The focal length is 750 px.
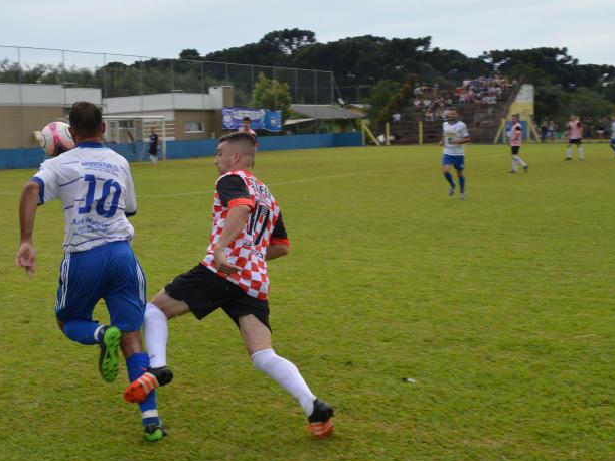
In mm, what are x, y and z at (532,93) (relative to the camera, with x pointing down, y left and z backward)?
(-11989, -19656, -66713)

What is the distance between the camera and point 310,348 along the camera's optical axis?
585 centimetres

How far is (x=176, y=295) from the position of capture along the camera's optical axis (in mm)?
4495

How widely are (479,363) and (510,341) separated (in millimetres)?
659

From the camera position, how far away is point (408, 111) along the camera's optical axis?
226 feet

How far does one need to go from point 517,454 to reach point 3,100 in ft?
127

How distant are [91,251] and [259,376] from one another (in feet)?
5.48

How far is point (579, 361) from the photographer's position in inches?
213

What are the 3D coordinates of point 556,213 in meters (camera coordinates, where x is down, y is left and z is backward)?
(-0.31, -4.65, -14.30)

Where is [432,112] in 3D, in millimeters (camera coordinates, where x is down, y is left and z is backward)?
(-10529, -11093, -67579)

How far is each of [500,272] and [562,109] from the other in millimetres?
64900

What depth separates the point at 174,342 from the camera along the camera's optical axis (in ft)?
20.0

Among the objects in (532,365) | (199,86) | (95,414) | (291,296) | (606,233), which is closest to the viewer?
(95,414)

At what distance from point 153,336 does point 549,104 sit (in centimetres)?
6948

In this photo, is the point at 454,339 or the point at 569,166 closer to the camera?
the point at 454,339

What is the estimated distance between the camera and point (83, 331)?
4133mm

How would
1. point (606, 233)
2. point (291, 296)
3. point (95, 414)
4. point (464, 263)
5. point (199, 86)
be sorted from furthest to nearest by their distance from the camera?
1. point (199, 86)
2. point (606, 233)
3. point (464, 263)
4. point (291, 296)
5. point (95, 414)

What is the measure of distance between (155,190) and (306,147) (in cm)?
3638

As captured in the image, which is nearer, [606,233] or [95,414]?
[95,414]

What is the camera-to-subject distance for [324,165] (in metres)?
33.3

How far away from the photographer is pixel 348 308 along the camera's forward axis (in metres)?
7.08

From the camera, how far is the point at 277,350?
573cm

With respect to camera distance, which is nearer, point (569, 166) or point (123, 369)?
point (123, 369)
